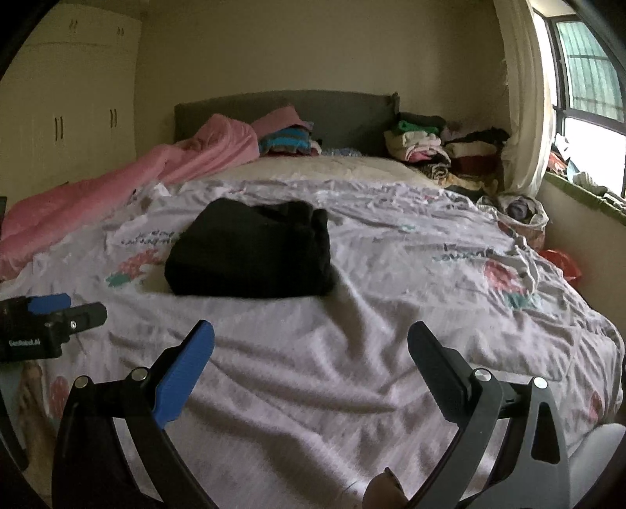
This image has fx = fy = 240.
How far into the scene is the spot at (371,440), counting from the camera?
13 cm.
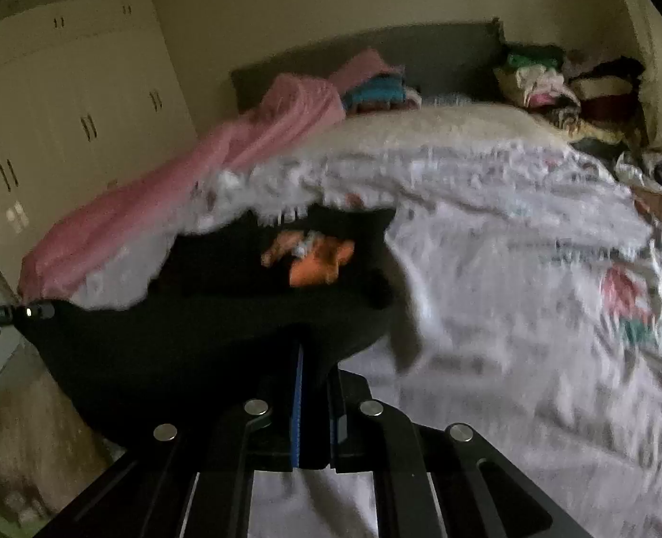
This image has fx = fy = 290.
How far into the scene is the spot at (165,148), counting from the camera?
231 cm.
